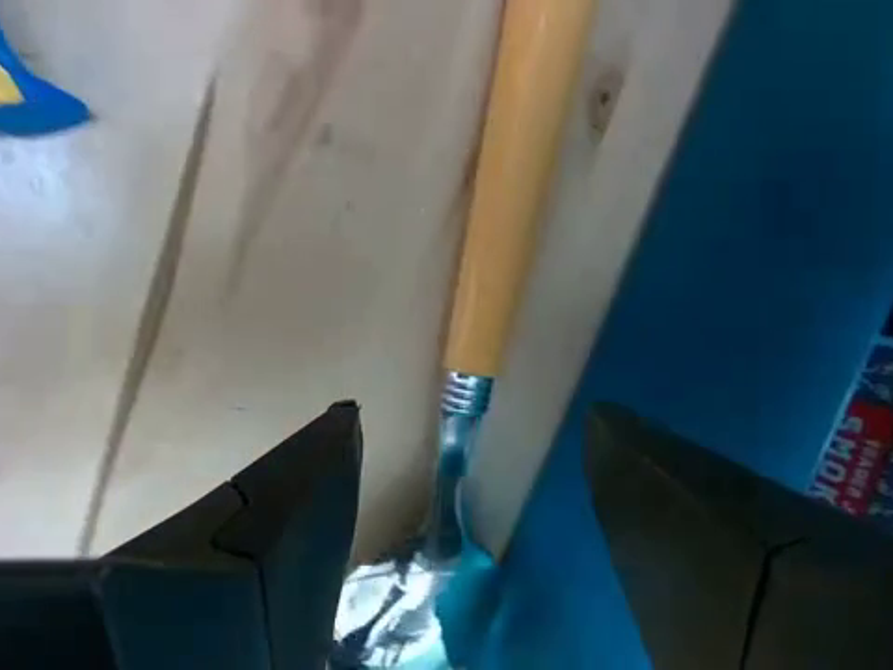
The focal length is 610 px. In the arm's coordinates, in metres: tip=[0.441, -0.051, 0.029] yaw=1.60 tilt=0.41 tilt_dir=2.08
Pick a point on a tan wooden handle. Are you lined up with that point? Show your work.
Tan wooden handle: at (529, 58)
Going straight down, the gripper lands at: (411, 382)
Offset right in the image ≈ 0.024 m
Offset up in the image ≈ 0.073 m
Image right, in the arm's axes = (cos(yaw), sin(yaw)) = (cos(1.60), sin(1.60)) = (-0.029, 1.000)
Image up, in the arm's axes = (-sin(yaw), cos(yaw)) = (-1.000, -0.029)
Move = offset right · image right + offset up · image up = 0.024 · (-0.029, 1.000) + 0.073 · (-1.000, -0.029) = (-0.074, 0.022) m
Goal = tip + move = (0.441, -0.051) + (-0.074, 0.022) = (0.367, -0.029) m
Length of the move = √((-0.074)² + 0.022²) = 0.077 m
Lined up (within 0.02 m)? 0.077 ≥ 0.02, so no
